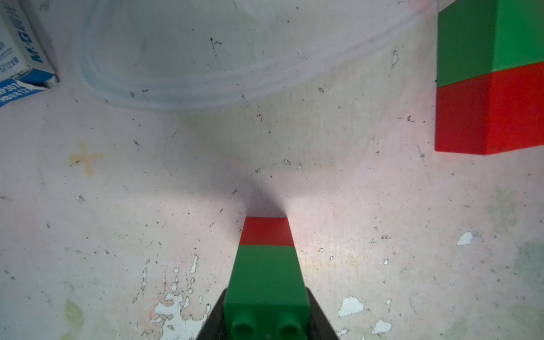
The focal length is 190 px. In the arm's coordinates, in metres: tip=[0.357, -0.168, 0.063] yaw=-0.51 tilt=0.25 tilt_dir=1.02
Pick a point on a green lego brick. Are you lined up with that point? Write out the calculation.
Green lego brick: at (267, 302)
Spot straight below the gripper: (265, 236)
Gap right in the image ≈ 0.001 m
Gap up in the image ≈ 0.017 m (measured parallel to the ground, though from here the point appears below the landing spot)
Image right, in the arm's axes = (cos(yaw), sin(yaw)) = (cos(-0.51), sin(-0.51)) = (0.873, -0.488)
Image up, in the arm's axes = (-sin(yaw), cos(yaw)) = (0.488, 0.873)
Move = gap right · image right + gap up · image up = 0.001 · (0.873, -0.488) + 0.017 · (0.488, 0.873) = (0.009, 0.014) m
Goal = tip + move = (0.357, -0.168) + (0.009, 0.014) = (0.366, -0.154) m
Distance to move = √(0.009² + 0.014²) = 0.017 m
Lined up (within 0.02 m)? 0.017 < 0.02, so yes
